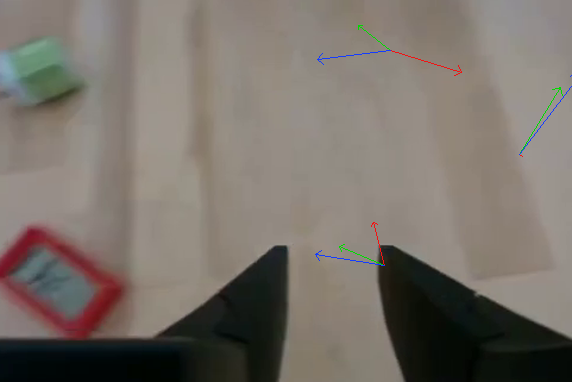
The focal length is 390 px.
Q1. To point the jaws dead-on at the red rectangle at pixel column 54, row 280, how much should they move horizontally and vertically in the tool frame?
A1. Jog 0.138 metres left and 0.058 metres down.

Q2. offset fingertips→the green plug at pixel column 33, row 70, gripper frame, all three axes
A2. The fingertips need to go 0.168 metres left, 0.044 metres up and 0.144 metres forward.

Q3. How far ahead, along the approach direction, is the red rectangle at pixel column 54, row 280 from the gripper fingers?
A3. 0.077 metres.

